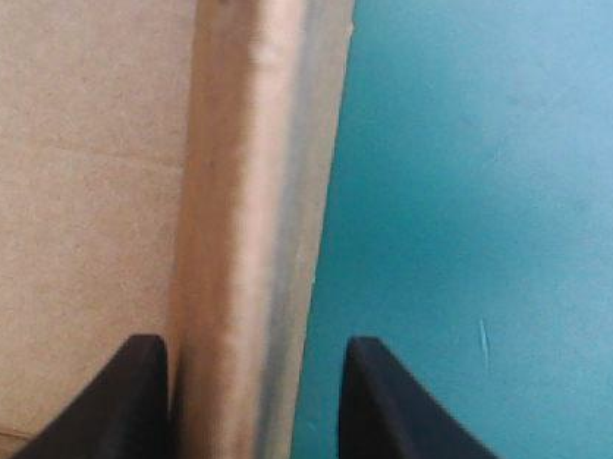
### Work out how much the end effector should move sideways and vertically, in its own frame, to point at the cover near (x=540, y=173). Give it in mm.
Right 63 mm / up 22 mm

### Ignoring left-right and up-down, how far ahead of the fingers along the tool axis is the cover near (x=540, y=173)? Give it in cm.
4.8 cm

